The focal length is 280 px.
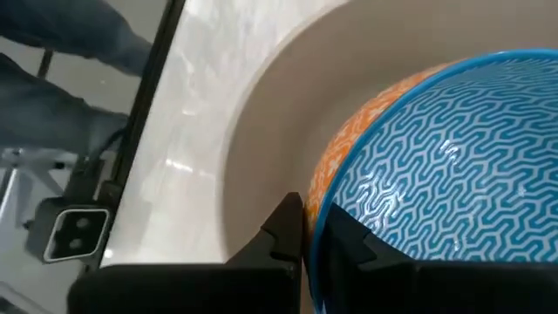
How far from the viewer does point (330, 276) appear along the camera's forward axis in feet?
0.25

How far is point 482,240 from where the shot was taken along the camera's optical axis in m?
0.11

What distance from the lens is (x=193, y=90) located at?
0.923 ft

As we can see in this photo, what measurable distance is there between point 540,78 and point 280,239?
0.330 feet

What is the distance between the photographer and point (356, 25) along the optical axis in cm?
15.6

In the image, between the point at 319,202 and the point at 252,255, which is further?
the point at 319,202

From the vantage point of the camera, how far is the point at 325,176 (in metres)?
0.09

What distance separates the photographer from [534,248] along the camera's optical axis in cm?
10.3

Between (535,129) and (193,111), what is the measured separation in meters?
0.25

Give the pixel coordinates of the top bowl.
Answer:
(262, 131)

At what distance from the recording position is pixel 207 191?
0.864 feet

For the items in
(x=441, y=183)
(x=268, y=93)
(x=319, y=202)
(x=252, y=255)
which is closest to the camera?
(x=252, y=255)

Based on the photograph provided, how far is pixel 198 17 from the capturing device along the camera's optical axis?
0.961 ft

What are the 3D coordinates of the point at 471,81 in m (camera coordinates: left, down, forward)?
(-0.067, -0.027, 0.097)

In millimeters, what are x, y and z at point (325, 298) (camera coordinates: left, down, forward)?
(-13, 40, 80)

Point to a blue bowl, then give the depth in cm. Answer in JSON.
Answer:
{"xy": [436, 166], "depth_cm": 10.9}

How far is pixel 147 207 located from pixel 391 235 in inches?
9.59

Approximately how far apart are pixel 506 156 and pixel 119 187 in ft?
1.01

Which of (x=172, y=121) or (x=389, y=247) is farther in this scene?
(x=172, y=121)
